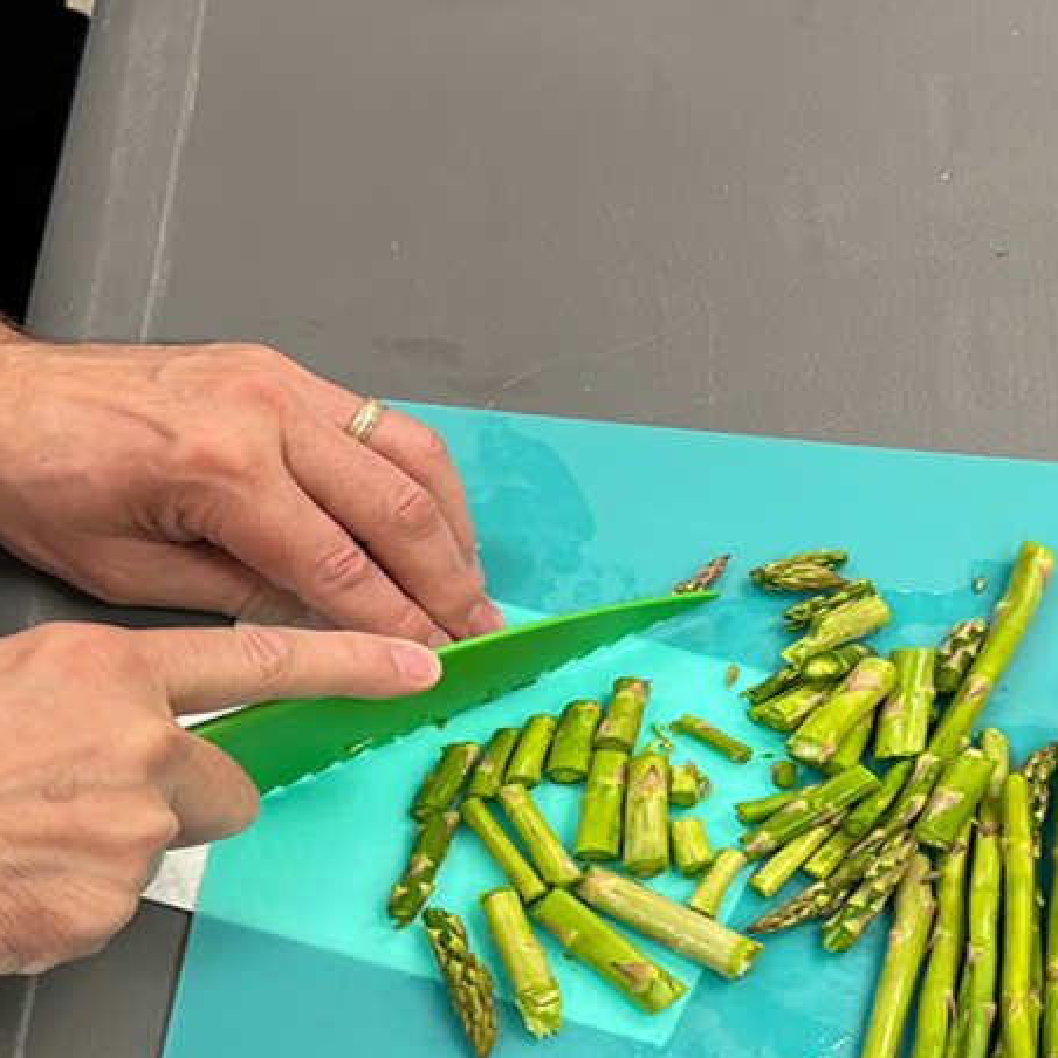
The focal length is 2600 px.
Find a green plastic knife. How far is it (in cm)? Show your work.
Location: (459, 686)
Endpoints: (235, 759), (712, 591)
Size in pixels = sqrt((712 - 235)^2 + (759 - 591)^2) = 506 px
Actual size ≈ 13.0 cm
Depth = focal length * actual size / size in pixels = 2600 * 13.0 / 506 = 66.8 cm
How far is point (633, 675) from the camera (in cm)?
68.9
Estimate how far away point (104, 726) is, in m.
0.621
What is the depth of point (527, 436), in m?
0.716
